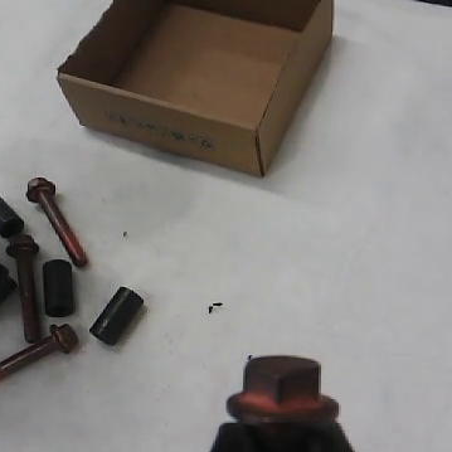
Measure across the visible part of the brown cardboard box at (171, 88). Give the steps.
Real span ≈ 17.2 cm
Endpoints: (61, 88), (307, 88)
Apparent span = 307 - 61 = 246 px
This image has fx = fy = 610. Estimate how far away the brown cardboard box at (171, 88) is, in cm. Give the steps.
Depth = focal length * real span / apparent span = 610 * 17.2 / 246 = 42.7 cm
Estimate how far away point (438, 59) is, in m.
0.461
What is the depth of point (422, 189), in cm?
41.3
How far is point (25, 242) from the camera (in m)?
0.400
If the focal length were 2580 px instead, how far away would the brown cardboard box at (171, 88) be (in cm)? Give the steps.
Depth = focal length * real span / apparent span = 2580 * 17.2 / 246 = 180.4 cm
